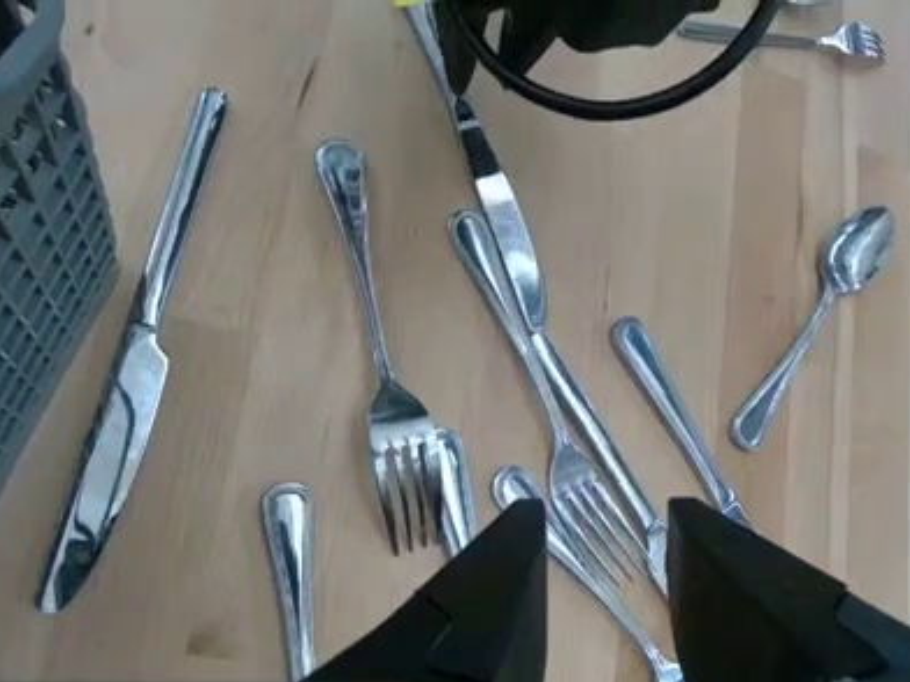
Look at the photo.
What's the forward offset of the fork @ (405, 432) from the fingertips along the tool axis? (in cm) 19.5 cm along the approach axis.
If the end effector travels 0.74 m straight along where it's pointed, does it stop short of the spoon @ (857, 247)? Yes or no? No.
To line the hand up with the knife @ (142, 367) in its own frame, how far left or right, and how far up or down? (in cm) You'd move 16.5 cm left and 3.2 cm down.
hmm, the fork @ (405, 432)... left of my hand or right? Should be left.
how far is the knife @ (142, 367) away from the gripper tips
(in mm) 251 mm, roughly.
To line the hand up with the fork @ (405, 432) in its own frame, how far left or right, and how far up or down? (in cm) Shift 6.4 cm left and 6.3 cm down.
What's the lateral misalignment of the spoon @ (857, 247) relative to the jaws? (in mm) Just about 181 mm right.
